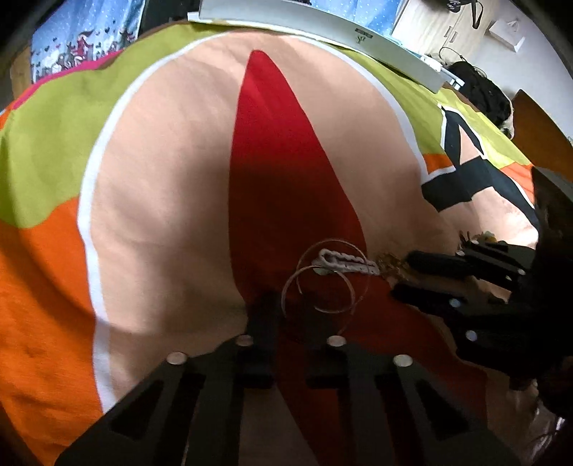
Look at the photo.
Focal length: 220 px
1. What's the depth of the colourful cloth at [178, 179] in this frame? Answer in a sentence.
I'd say 3.9 inches.
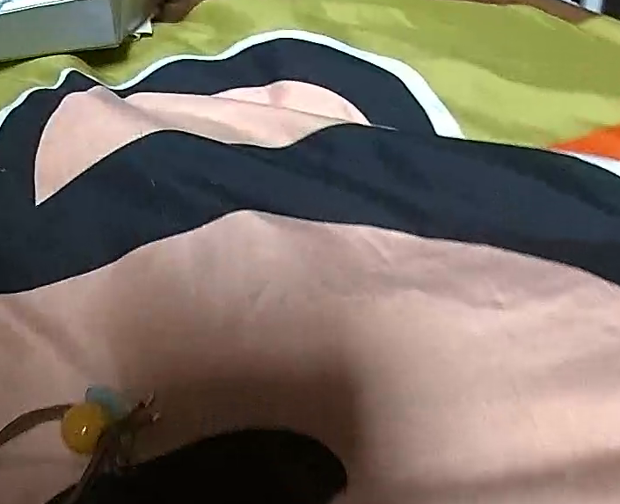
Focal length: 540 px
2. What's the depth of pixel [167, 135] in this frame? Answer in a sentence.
I'd say 8.9 inches.
